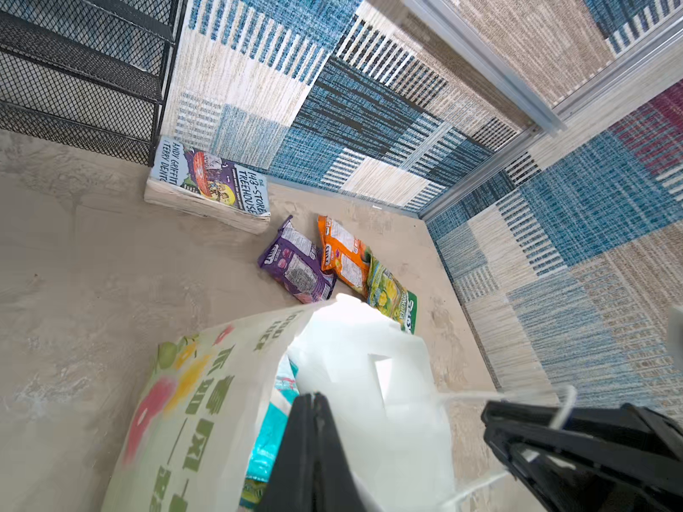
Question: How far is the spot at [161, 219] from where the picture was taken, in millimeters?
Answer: 414 millimeters.

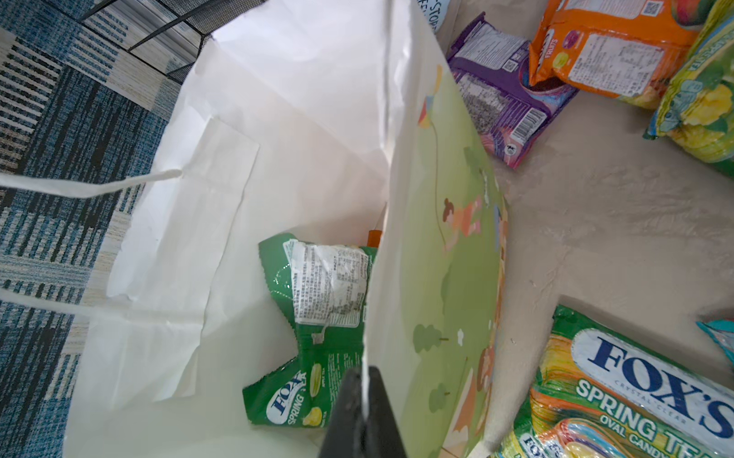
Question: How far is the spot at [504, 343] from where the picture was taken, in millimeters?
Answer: 292 millimeters.

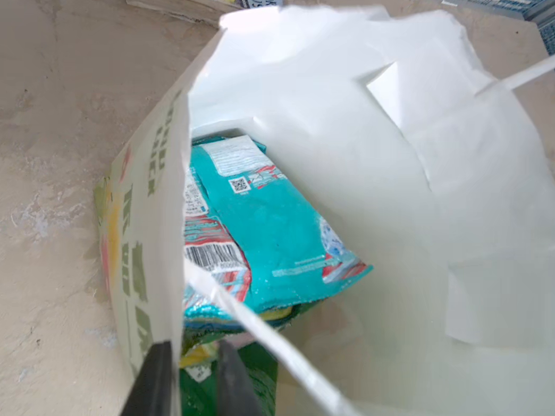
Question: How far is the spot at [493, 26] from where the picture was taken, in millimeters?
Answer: 723 millimeters.

